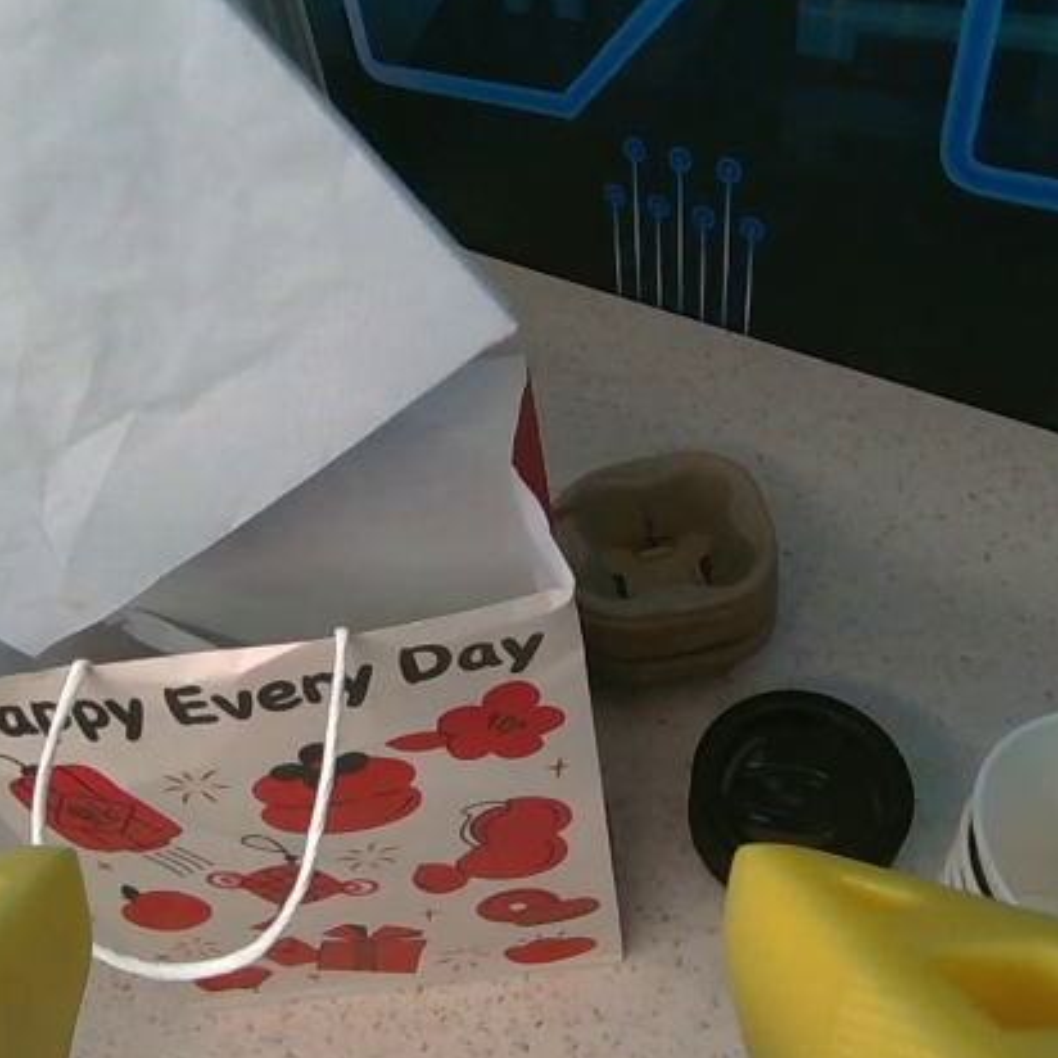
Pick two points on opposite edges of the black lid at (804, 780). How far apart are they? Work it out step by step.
True size ≈ 9.1 cm
Edge pixels: (691, 792), (908, 771)
Size in pixels = √((908 − 691)² + (792 − 771)²) = 218 px
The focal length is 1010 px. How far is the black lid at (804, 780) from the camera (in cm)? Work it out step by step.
Distance from the camera = focal length × true size / size in pixels = 1010 × 9.1 / 218 = 42.2 cm
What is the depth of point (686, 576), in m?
0.528
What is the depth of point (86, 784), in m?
0.329
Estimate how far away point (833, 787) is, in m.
0.443
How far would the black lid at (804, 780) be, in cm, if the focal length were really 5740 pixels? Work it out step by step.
Distance from the camera = focal length × true size / size in pixels = 5740 × 9.1 / 218 = 239.6 cm
